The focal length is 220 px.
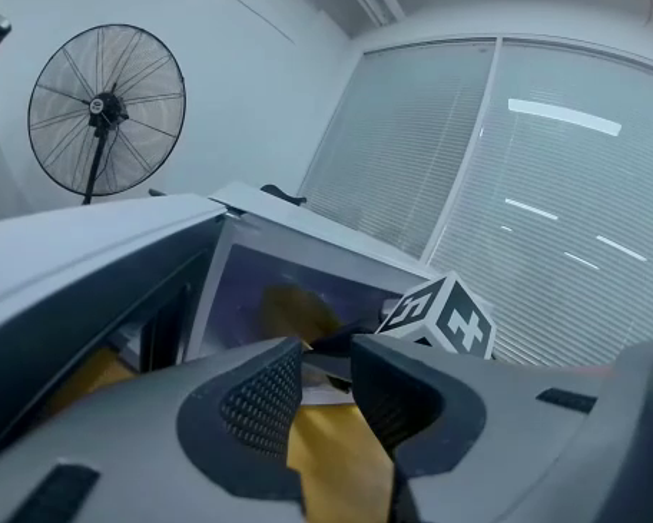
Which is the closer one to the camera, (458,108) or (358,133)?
(458,108)

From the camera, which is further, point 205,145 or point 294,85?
point 294,85

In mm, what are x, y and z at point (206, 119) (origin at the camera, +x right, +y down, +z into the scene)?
(-779, -894, 1102)

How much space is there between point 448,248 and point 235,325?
89.6cm

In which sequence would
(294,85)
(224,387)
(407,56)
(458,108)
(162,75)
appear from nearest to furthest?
(224,387)
(162,75)
(458,108)
(407,56)
(294,85)

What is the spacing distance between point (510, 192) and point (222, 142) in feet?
5.376

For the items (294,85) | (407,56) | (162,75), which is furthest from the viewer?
(294,85)

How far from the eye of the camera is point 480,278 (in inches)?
30.97

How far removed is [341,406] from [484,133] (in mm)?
1183

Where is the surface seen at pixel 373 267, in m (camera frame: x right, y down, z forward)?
(0.049, 0.007, 0.228)

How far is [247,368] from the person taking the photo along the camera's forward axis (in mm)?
77

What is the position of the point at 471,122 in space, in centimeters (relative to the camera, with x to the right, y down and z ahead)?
(73.1, -66.7, 81.7)

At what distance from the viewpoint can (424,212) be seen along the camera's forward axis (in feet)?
3.203

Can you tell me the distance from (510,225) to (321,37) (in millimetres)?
1971

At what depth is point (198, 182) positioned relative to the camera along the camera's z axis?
1.236 m

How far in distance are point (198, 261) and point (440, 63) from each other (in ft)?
5.405

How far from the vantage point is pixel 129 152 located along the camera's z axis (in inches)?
28.05

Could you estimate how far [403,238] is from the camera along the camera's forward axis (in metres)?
1.045

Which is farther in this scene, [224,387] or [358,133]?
[358,133]

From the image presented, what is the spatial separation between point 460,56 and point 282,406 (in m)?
1.689

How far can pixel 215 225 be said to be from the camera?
131mm

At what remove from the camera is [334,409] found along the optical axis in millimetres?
316

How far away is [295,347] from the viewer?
104 millimetres
